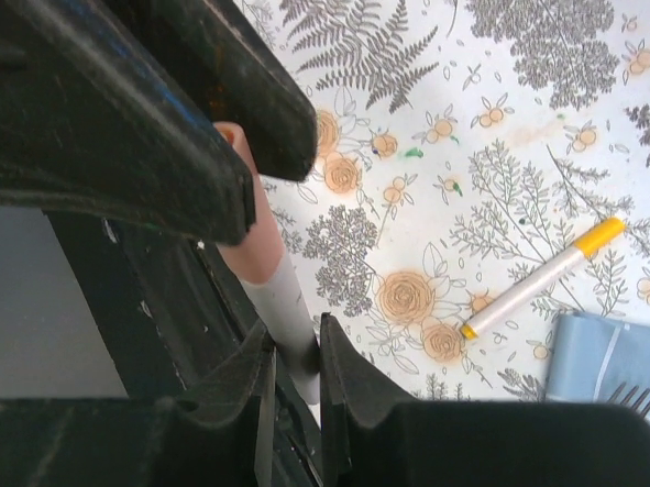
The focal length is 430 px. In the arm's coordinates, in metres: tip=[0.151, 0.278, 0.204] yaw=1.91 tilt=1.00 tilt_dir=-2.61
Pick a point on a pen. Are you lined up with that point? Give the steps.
Pen: pixel (603, 233)
Spot straight below the gripper: (372, 317)
Gap right in the picture ≈ 0.152 m
Gap up in the picture ≈ 0.056 m
Picture right, in the arm's axes = (cos(yaw), sin(yaw)) = (cos(1.91), sin(1.91)) = (-0.333, 0.943)
Picture up, in the arm's axes = (-sin(yaw), cos(yaw)) = (-0.943, -0.333)
Move = gap right × picture right + gap up × picture up = 0.152 × (-0.333, 0.943) + 0.056 × (-0.943, -0.333) = (-0.103, 0.125) m
Target = tip + move = (0.151, 0.278) + (-0.103, 0.125) = (0.048, 0.403) m
Length of the move = √((-0.103)² + 0.125²) = 0.162 m
Lined up (within 0.02 m)? 0.162 ≥ 0.02, so no
